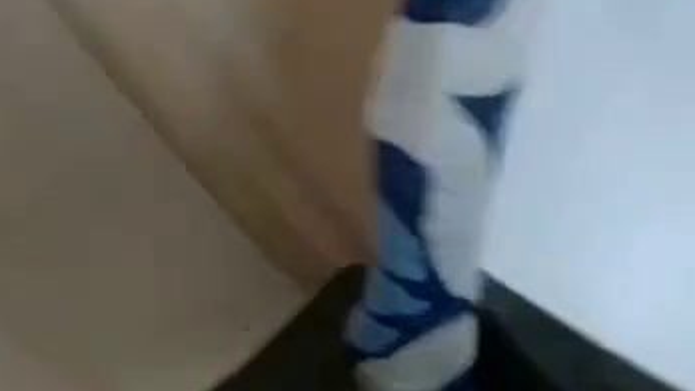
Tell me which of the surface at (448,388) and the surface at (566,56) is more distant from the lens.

The surface at (566,56)

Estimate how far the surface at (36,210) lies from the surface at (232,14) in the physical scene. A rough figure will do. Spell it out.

Five centimetres

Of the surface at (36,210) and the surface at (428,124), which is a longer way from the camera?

The surface at (36,210)

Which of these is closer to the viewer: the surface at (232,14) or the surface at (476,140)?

The surface at (476,140)

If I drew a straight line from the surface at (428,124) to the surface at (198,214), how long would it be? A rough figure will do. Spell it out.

Six centimetres

